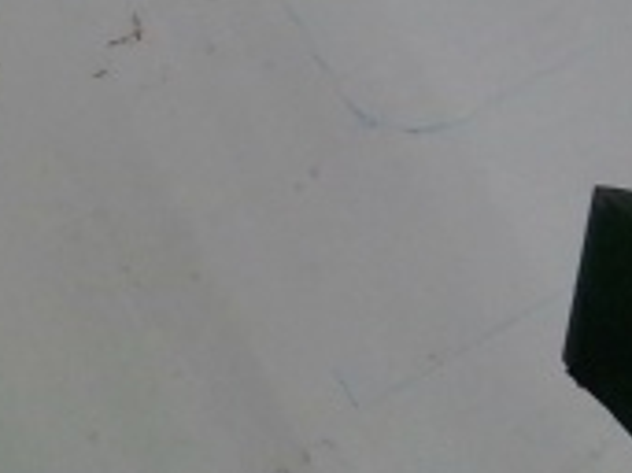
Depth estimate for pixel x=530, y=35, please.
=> It's 12.9 inches away.
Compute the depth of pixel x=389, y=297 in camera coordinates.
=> Pixel x=389, y=297 sits about 11.9 inches away.
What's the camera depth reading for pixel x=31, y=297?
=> Depth: 10.6 inches.
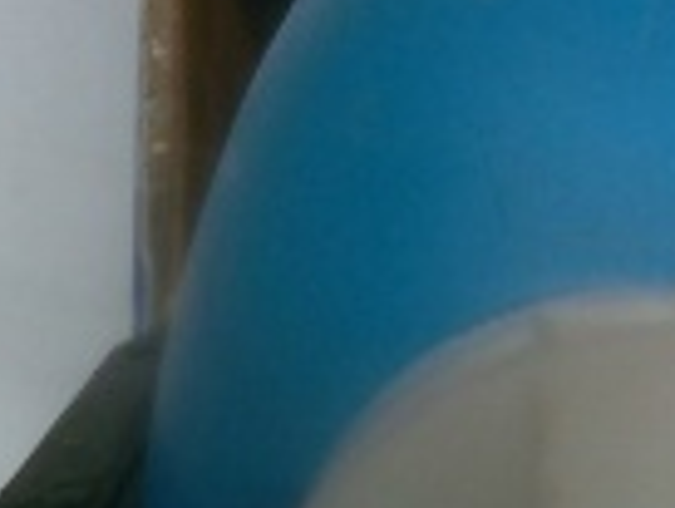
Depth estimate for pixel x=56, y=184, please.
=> It's 12.6 inches away.
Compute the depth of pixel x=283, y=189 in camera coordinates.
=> Pixel x=283, y=189 sits about 3.4 inches away.
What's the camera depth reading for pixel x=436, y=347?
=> Depth: 2.9 inches.
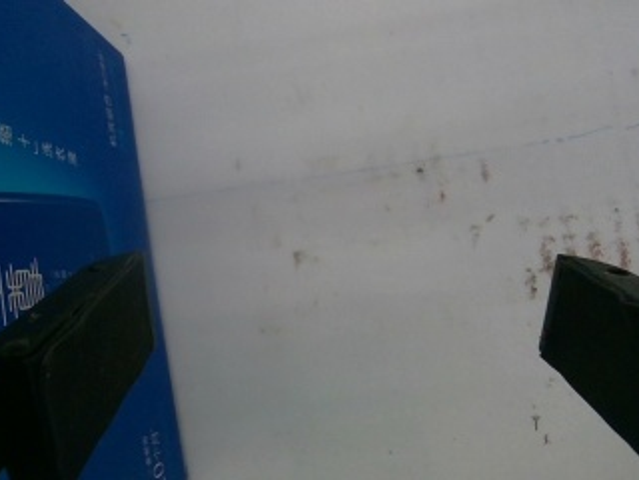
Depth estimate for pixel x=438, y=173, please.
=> It's 8.8 inches away.
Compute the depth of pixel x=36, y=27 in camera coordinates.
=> Pixel x=36, y=27 sits about 6.4 inches away.
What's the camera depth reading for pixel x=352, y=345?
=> Depth: 8.9 inches.
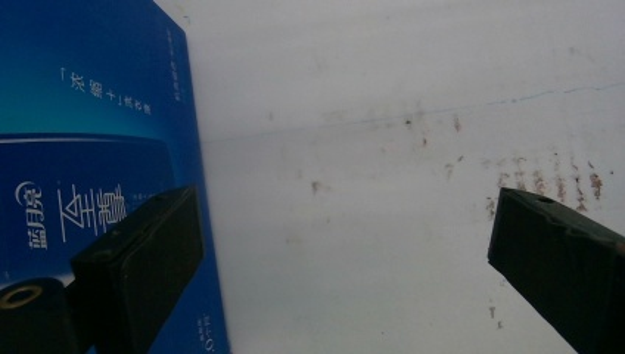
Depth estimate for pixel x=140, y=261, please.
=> It's 2.4 inches away.
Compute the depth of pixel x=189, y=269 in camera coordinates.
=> Pixel x=189, y=269 sits about 3.3 inches away.
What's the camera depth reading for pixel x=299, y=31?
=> Depth: 8.8 inches.
